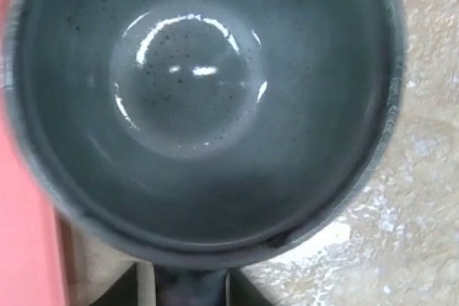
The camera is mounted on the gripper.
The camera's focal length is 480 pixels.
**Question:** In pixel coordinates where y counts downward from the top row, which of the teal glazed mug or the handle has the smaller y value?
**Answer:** the teal glazed mug

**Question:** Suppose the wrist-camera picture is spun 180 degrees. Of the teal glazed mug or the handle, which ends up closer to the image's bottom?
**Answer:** the teal glazed mug

